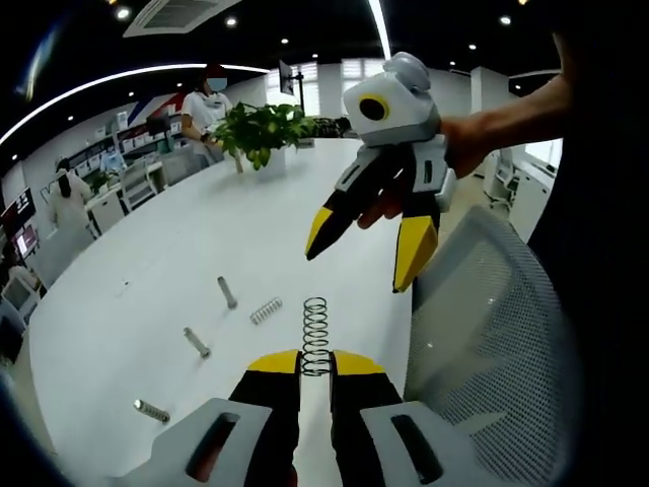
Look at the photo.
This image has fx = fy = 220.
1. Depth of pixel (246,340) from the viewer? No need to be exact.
Pixel (246,340) lies at roughly 26 cm from the camera.
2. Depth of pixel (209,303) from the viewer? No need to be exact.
Pixel (209,303) lies at roughly 32 cm from the camera.
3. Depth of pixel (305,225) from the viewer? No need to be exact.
Pixel (305,225) lies at roughly 49 cm from the camera.
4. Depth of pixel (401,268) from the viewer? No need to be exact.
Pixel (401,268) lies at roughly 12 cm from the camera.
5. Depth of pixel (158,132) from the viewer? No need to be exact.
Pixel (158,132) lies at roughly 262 cm from the camera.
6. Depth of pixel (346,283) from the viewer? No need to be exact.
Pixel (346,283) lies at roughly 34 cm from the camera.
